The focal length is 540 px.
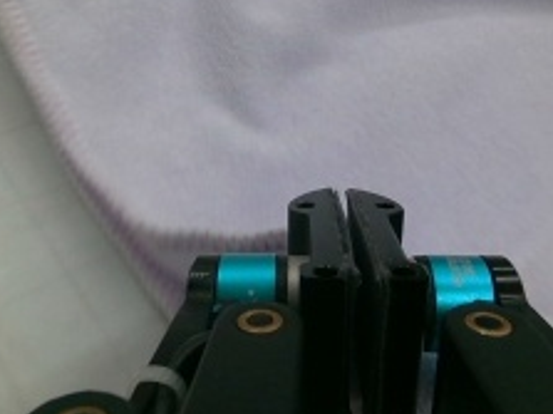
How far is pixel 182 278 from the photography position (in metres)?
0.11

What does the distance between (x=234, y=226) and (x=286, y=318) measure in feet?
0.18

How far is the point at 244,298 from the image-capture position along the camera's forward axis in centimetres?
8.3

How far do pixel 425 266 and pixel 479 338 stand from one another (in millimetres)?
19

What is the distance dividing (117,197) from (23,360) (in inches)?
1.54

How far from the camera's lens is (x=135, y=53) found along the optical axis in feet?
0.53

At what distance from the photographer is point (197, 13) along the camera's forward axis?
0.17 metres

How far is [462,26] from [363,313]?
169 millimetres

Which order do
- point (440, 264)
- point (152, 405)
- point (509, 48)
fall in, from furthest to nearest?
point (509, 48), point (440, 264), point (152, 405)

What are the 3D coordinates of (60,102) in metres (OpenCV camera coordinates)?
(-0.054, -0.026, 0.135)

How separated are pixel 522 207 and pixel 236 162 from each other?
0.09 meters

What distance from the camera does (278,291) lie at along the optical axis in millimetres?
83

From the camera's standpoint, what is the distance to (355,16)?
0.20 m

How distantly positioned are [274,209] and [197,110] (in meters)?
0.04

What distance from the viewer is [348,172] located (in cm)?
15.9

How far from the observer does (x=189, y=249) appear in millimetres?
111

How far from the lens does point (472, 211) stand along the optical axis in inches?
6.46

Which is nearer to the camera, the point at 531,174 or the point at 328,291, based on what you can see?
the point at 328,291

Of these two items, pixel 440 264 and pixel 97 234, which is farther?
pixel 97 234

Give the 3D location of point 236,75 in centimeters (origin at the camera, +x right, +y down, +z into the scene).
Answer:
(-1.2, -4.1, 16.7)

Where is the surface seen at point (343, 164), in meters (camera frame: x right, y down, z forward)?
(0.020, -0.013, 0.161)

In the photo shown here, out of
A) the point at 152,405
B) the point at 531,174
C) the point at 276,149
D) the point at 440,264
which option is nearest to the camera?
the point at 152,405
